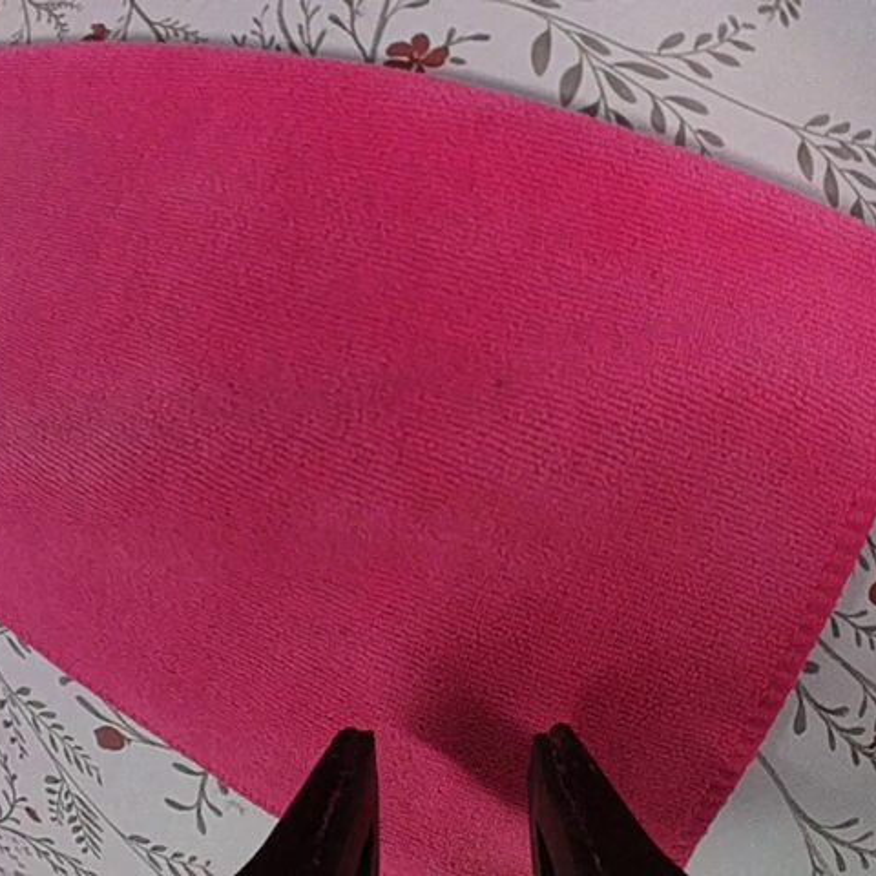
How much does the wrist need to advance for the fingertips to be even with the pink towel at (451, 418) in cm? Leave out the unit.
3.2
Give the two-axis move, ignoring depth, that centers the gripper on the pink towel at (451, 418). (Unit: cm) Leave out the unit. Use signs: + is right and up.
0.0, 4.6
